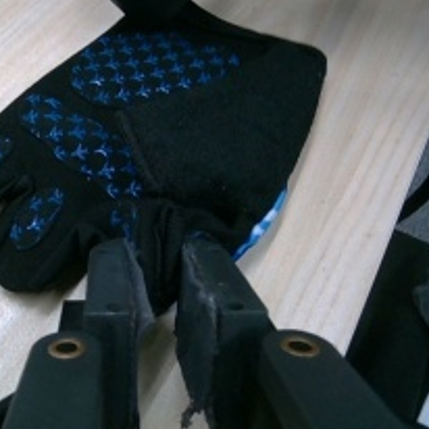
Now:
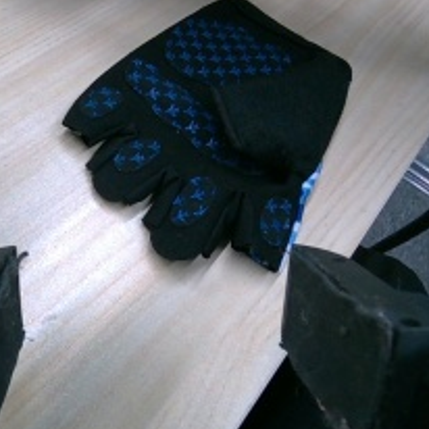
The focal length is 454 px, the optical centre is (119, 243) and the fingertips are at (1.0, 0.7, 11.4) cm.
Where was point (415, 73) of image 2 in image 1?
[409, 28]
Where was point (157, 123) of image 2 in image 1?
[60, 170]
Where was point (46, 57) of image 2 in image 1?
out of view
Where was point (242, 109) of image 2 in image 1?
[160, 137]
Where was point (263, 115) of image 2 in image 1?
[190, 142]
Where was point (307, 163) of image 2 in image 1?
[261, 197]
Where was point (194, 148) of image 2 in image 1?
[111, 198]
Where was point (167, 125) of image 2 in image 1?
[75, 172]
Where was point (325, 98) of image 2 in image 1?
[283, 104]
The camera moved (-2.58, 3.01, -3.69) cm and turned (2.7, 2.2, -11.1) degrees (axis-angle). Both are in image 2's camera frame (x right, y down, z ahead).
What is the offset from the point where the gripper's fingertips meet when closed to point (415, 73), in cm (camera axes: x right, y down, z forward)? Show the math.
In image 1: (409, 28)
Lens distortion: small
Corrected for the turn = (409, 28) rotated by (-2.7, -2.2, 11.1) degrees = (412, 114)
Parallax in y = 114 - 73 = 41 px
Pixels from centre = 114 - 243 = -129 px
Depth = (focal length * move down - pixels from centre * move ahead) / parallax = (454 * 3.01 - (-129) * (-3.69)) / 41 = (1366.54 - 476.01) / 41 = 890.53 / 41 = 21.7 cm
Right of the camera ≈ 14.3 cm
Down from the camera ≈ -8.3 cm
Offset = (right, down, depth) - fingertips = (14.3, -8.3, 21.7) - (1.0, 0.7, 11.4) = (13.3, -9.0, 10.3) cm
Between the fingers? no
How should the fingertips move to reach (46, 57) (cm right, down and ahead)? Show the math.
In image 1: out of view, so can't triangulate
Estimated depth ≈ 17.9 cm
Right of the camera = (x - centre x) * depth / focal length = (46 - 119) * 17.9 / 454 = -2.9 cm
Down from the camera = (y - centre y) * depth / focal length = (57 - 243) * 17.9 / 454 = -7.3 cm
Offset = (right, down, depth) - fingertips = (-2.9, -7.3, 17.9) - (1.0, 0.7, 11.4) = (-3.9, -8.0, 6.5) cm
Between the fingers? no
